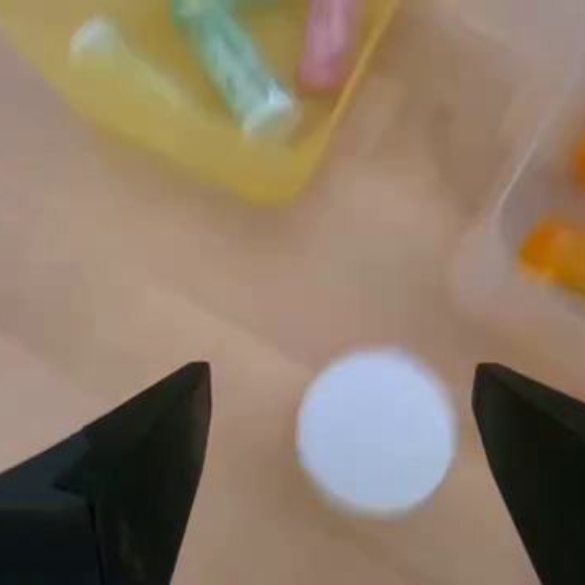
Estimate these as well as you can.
Query: How far is the round white cap @ (376, 431) from the end of the gripper fingers?
a) 1.7 centimetres
b) 4.5 centimetres
c) 7.4 centimetres
d) 2.7 centimetres
Result: b) 4.5 centimetres
